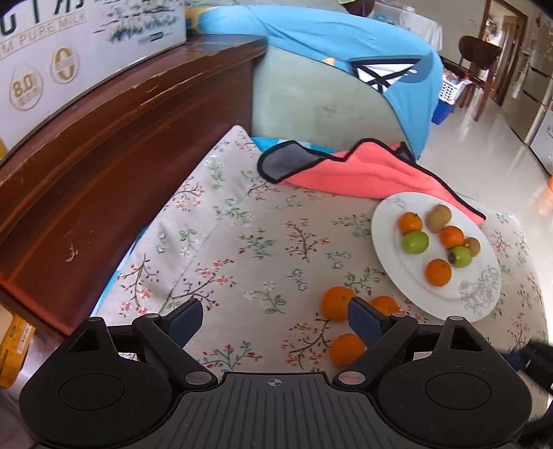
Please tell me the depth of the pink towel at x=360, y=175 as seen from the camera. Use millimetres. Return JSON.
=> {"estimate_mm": 351}
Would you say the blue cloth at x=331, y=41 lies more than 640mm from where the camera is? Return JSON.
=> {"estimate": false}
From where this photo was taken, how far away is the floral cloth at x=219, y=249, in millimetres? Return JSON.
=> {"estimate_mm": 279}
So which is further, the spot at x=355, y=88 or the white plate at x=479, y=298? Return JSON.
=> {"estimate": "spot at x=355, y=88"}
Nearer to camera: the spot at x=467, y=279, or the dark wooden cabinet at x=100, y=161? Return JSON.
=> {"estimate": "dark wooden cabinet at x=100, y=161"}
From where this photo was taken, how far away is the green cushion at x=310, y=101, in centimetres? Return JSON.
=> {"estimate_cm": 41.0}
